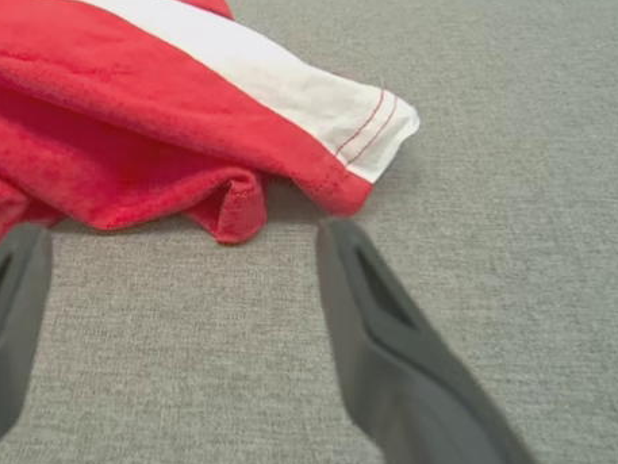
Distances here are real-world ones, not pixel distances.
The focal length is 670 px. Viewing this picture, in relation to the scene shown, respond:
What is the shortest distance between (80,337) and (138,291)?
25 mm

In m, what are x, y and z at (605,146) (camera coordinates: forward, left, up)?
(0.287, -0.113, 0.034)

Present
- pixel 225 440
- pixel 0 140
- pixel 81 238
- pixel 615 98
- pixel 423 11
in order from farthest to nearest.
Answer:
pixel 423 11
pixel 615 98
pixel 81 238
pixel 0 140
pixel 225 440

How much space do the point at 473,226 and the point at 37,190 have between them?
5.95 inches

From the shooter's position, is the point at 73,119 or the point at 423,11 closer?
the point at 73,119

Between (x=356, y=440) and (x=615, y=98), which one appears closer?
(x=356, y=440)

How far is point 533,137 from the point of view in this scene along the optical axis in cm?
28.9

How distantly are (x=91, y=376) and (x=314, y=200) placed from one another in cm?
9.5

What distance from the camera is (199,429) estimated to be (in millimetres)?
185

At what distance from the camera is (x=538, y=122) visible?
0.298 meters

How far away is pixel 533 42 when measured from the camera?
1.169ft

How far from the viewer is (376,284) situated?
96mm

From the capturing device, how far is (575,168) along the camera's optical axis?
0.275m

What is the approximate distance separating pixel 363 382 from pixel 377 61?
0.268m

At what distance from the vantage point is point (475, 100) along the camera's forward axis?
1.012ft

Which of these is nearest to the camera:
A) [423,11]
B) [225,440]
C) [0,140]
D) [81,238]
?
[225,440]

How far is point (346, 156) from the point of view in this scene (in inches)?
9.38

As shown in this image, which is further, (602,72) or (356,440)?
(602,72)

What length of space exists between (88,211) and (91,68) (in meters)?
0.050

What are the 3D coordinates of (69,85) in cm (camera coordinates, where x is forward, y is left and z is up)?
(20.4, 7.7, 4.7)

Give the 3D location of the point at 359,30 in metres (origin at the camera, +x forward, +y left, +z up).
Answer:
(0.365, -0.027, 0.108)

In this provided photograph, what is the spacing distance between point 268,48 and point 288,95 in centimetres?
2.0

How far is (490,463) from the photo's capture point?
7.3cm
